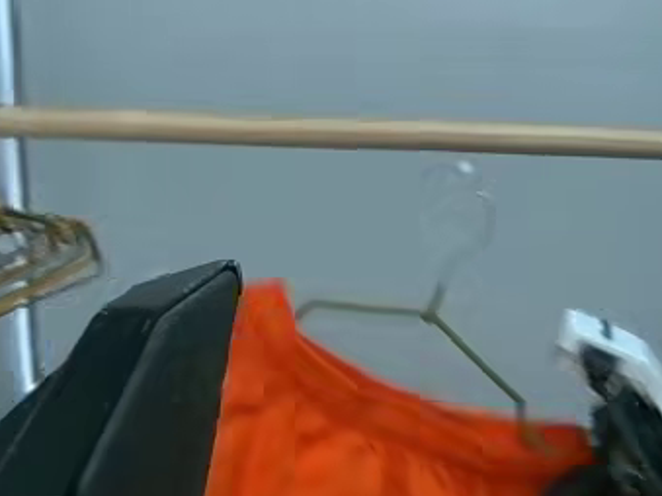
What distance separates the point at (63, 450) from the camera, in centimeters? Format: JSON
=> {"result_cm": 6.7}
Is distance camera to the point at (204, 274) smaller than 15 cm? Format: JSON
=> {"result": true}
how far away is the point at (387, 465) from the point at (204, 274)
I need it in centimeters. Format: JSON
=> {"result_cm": 47.1}
